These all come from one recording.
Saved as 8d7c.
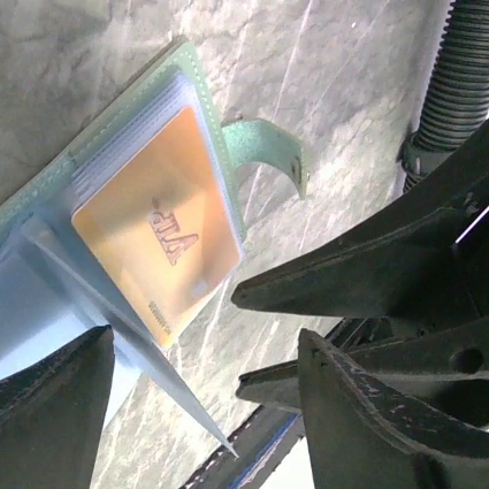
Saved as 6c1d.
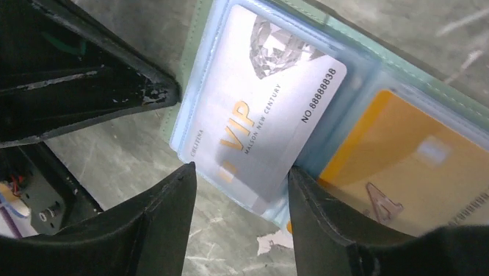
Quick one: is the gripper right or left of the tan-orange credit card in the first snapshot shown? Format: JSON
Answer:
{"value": "right"}
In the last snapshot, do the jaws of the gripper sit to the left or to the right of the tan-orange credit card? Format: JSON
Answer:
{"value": "left"}
